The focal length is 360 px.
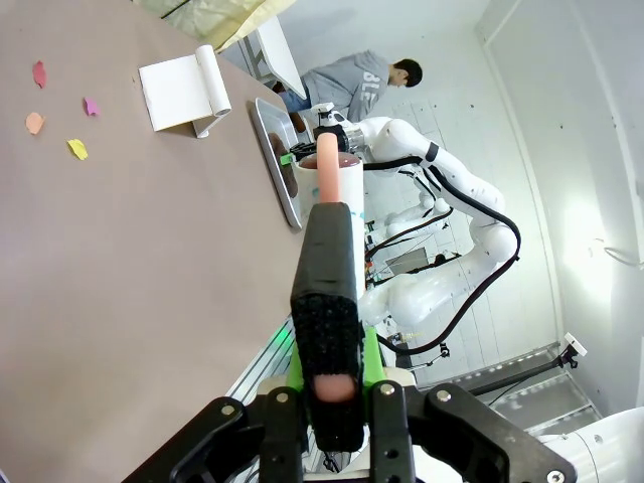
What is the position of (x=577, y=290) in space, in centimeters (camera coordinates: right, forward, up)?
(261.7, 321.6, -31.7)

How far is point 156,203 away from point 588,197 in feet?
10.896

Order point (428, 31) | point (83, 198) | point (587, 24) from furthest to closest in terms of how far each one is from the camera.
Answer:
point (428, 31)
point (587, 24)
point (83, 198)

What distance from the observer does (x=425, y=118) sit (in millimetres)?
4005

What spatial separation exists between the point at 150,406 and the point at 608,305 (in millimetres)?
3505

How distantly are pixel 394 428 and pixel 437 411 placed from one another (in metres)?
0.014

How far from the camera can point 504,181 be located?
3.908 meters

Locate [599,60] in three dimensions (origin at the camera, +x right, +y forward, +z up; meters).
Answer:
(1.842, 1.708, 1.360)

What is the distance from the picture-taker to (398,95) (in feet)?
13.228

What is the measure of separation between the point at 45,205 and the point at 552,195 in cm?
409.9

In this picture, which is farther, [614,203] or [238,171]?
[614,203]

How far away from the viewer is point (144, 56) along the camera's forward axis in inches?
16.88

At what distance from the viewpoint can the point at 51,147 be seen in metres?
0.255

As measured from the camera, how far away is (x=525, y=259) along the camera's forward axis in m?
3.987

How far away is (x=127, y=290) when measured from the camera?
321 millimetres

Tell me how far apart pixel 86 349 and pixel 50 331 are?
3.8cm

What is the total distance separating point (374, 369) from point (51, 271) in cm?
27.1

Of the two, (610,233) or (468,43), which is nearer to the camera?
(610,233)

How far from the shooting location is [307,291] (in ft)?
0.308

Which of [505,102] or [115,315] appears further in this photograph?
[505,102]

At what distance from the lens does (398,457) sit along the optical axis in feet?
0.251

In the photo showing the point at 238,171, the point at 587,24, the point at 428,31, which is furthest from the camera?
the point at 428,31

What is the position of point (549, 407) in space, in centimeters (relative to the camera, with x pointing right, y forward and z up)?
(227.6, 305.9, -151.3)
